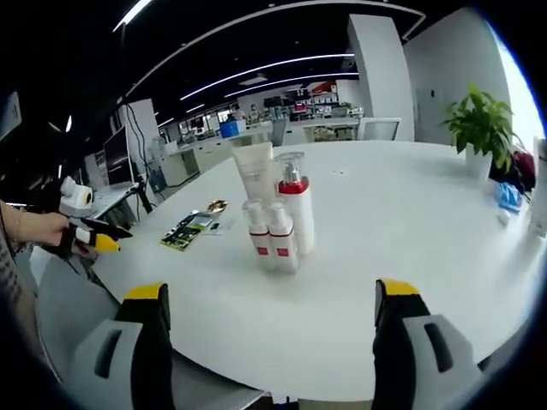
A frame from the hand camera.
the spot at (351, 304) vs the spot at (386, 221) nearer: the spot at (351, 304)
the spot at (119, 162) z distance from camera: 530 millimeters
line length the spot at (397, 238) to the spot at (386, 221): 54 millimeters
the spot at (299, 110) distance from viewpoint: 4564 millimeters
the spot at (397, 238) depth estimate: 268 millimeters
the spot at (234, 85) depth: 4733 millimeters
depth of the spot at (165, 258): 348 millimeters
